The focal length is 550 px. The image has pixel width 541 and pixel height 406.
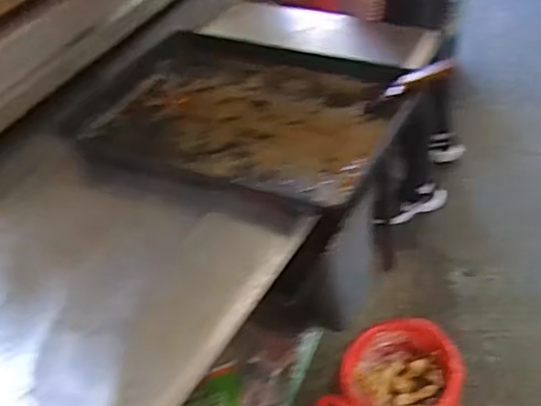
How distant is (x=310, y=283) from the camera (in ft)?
5.17

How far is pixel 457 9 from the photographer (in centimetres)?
208.9

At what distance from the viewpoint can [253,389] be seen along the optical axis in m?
1.48

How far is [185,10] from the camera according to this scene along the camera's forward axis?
169.4cm

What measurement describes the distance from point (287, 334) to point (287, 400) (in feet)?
0.66

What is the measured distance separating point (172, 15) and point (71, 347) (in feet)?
3.63

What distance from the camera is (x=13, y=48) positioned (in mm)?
1307

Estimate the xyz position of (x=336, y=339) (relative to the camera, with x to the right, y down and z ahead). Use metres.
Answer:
(0.196, 0.404, 1.571)

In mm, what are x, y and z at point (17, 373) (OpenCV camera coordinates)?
(-359, 256, 855)

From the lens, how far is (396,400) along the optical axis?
3.841ft

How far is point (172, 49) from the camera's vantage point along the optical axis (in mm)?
1407

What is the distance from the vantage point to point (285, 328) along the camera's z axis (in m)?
1.56

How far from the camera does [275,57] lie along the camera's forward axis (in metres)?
1.33

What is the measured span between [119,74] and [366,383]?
88.4cm

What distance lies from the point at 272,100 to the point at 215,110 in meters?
0.12

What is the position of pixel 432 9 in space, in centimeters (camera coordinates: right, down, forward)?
(42.7, -48.4, 147.4)

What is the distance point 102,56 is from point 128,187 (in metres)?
0.53

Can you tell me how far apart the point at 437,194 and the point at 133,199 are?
1.13m
